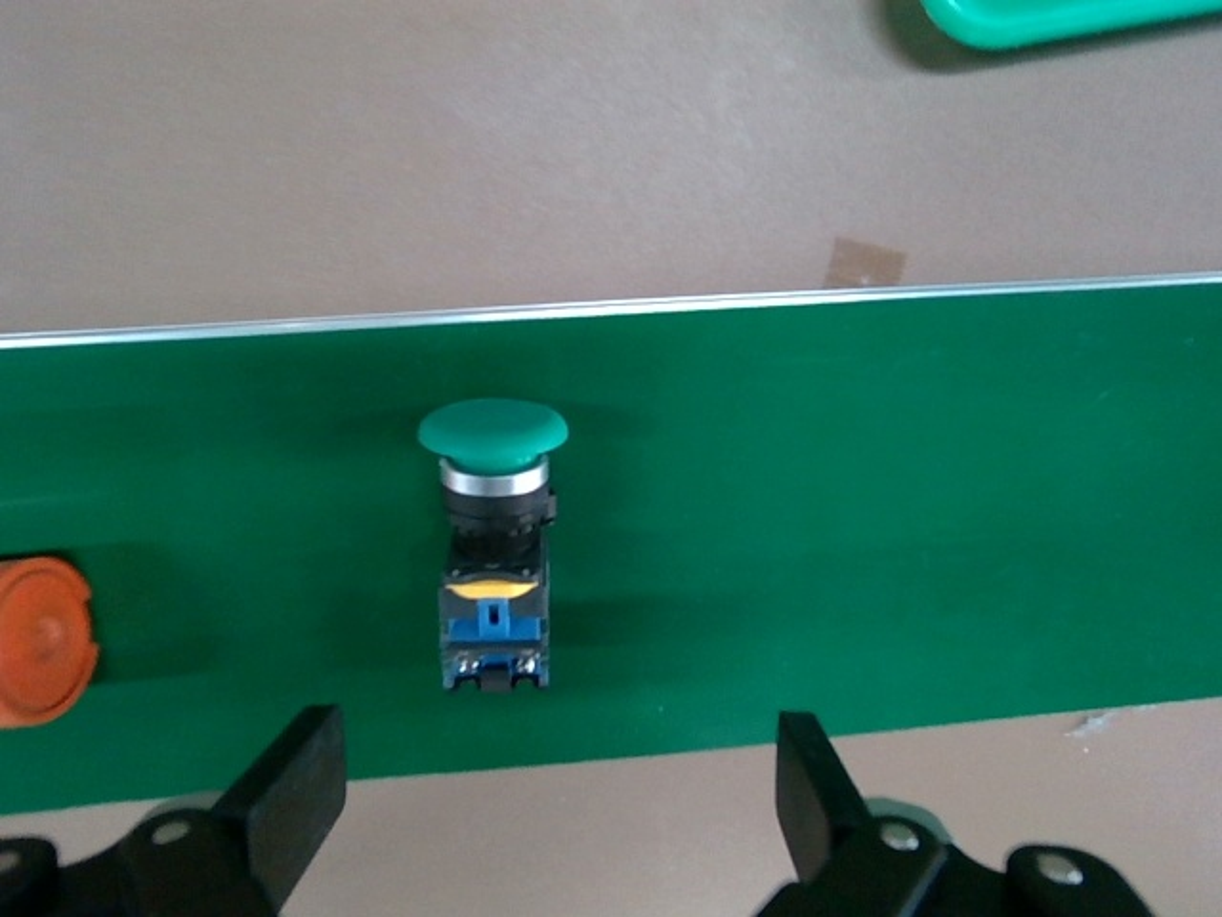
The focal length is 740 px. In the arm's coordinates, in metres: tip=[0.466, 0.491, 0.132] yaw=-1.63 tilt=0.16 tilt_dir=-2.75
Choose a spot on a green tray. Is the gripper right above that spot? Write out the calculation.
Green tray: pixel (892, 511)
Spot straight below the gripper: (563, 599)
Offset right in the image ≈ 0.104 m
Offset up in the image ≈ 0.024 m
Image right, in the arm's axes = (cos(yaw), sin(yaw)) = (cos(-1.63), sin(-1.63)) = (-0.059, -0.998)
Image up, in the arm's axes = (-sin(yaw), cos(yaw)) = (0.998, -0.059)
Move = offset right × image right + offset up × image up = 0.104 × (-0.059, -0.998) + 0.024 × (0.998, -0.059) = (0.018, -0.105) m
Target = tip + move = (0.466, 0.491) + (0.018, -0.105) = (0.484, 0.386) m
Distance to move = √(0.018² + (-0.105)²) = 0.107 m
Lined up (within 0.02 m)? 0.107 ≥ 0.02, so no
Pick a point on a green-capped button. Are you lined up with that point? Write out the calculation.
Green-capped button: pixel (489, 438)
Spot straight below the gripper: (563, 599)
Offset right in the image ≈ -0.016 m
Offset up in the image ≈ 0.058 m
Image right, in the arm's axes = (cos(yaw), sin(yaw)) = (cos(-1.63), sin(-1.63)) = (-0.059, -0.998)
Image up, in the arm's axes = (-sin(yaw), cos(yaw)) = (0.998, -0.059)
Move = offset right × image right + offset up × image up = -0.016 × (-0.059, -0.998) + 0.058 × (0.998, -0.059) = (0.059, 0.013) m
Target = tip + move = (0.466, 0.491) + (0.059, 0.013) = (0.525, 0.504) m
Distance to move = √(0.059² + 0.013²) = 0.060 m
Lined up (within 0.02 m)? 0.060 ≥ 0.02, so no
